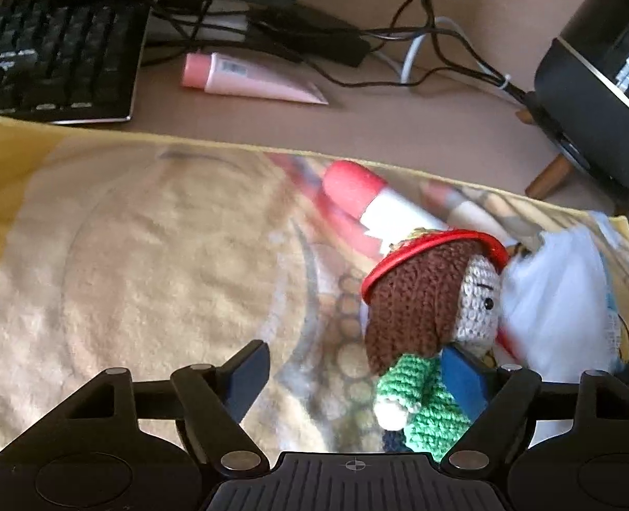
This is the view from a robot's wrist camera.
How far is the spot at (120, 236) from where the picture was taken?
0.186 m
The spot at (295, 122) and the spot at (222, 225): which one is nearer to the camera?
the spot at (222, 225)
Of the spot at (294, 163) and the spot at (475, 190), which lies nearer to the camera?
the spot at (294, 163)
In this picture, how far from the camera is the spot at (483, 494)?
0.049 m
